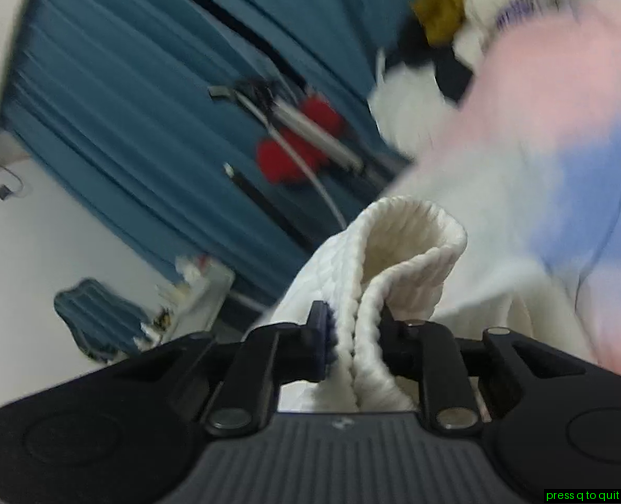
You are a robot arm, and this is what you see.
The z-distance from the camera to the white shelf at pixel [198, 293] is 1.8 m.
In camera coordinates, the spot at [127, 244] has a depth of 2.3 m.
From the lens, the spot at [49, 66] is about 1.6 m away.
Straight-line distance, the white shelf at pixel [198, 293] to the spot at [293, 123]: 0.9 m.
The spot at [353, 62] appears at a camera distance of 1.4 m.
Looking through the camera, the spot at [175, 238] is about 2.2 m away.
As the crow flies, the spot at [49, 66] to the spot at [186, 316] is 1.6 m.
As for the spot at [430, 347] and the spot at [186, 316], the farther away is the spot at [186, 316].
